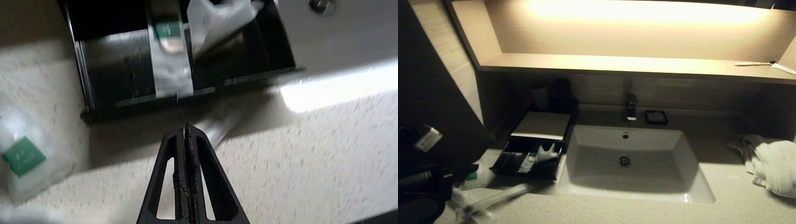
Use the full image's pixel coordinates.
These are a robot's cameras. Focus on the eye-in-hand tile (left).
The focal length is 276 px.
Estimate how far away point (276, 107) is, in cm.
30.6
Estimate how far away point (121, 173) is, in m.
0.278
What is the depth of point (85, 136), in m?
0.282
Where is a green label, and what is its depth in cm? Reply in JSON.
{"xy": [22, 157], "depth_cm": 24.0}
